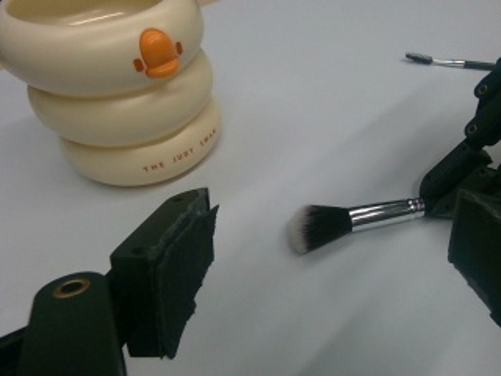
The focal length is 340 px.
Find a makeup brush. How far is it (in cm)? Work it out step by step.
Position in the image: (321, 223)
Edge pixels: (289, 234), (397, 200)
Apparent span = √((397 − 289)² + (234 − 200)²) = 113 px
Real span ≈ 6.7 cm
Distance = focal length × real span ÷ apparent span = 340 × 6.7 ÷ 113 = 20.2 cm
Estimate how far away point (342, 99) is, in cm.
29.1
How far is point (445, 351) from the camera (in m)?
0.159
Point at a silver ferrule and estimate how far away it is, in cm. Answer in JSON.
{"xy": [371, 215], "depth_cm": 19.4}
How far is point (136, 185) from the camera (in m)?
0.210
